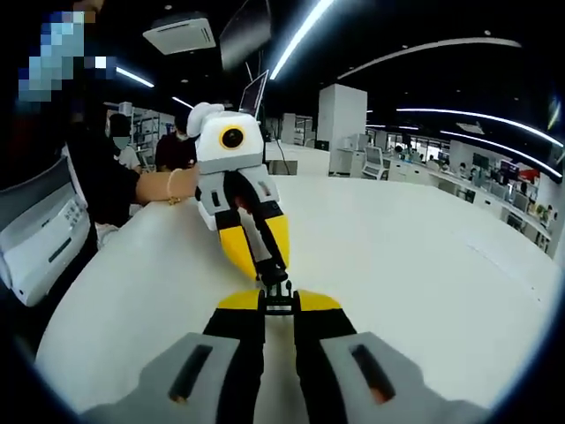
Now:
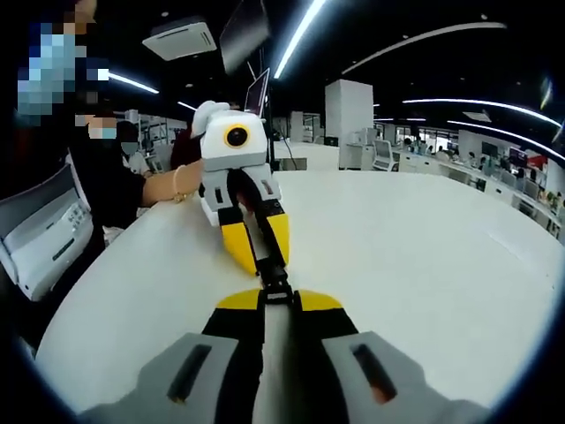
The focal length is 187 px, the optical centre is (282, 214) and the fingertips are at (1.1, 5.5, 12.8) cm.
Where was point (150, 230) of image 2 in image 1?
[145, 231]
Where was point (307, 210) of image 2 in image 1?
[304, 214]
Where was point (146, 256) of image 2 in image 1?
[143, 258]
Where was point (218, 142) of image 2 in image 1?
[213, 144]
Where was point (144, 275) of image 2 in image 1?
[142, 278]
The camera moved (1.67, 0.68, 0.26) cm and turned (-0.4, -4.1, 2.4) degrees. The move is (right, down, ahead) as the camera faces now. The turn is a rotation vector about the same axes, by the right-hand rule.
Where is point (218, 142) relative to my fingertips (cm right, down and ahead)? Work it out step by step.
Match in image 1: (213, 144)
Lens distortion: too large to triangulate
Depth by eye ≈ 17.6 cm
Right of the camera ≈ -6.6 cm
Down from the camera ≈ -7.5 cm
From the fingertips = (right, down, depth) − fingertips = (-6.6, -7.5, 17.6) − (1.1, 5.5, 12.8) = (-7.7, -13.0, 4.8) cm
Between the fingers? no
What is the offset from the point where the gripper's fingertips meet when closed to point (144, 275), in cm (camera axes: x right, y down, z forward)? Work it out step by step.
Match in image 1: (142, 278)
Lens distortion: large, but it mostly cancels out here
Corrected for the turn = (142, 278) rotated by (0.4, 4.1, -2.4) degrees = (165, 279)
Shift in x = 165 − 144 = 21 px
Pixels from centre = 165 − 282 = -117 px
Depth = (focal length × move right − pixels from centre × move ahead) ÷ shift = (187 × 1.67 − (-117) × 0.26) ÷ 21 = (312.29 − (-30.42)) ÷ 21 = 342.71 ÷ 21 = 16.3 cm
Right of the camera ≈ -15.9 cm
Down from the camera ≈ 7.0 cm
From the fingertips = (right, down, depth) − fingertips = (-15.9, 7.0, 16.3) − (1.1, 5.5, 12.8) = (-17.0, 1.5, 3.5) cm
Between the fingers? no
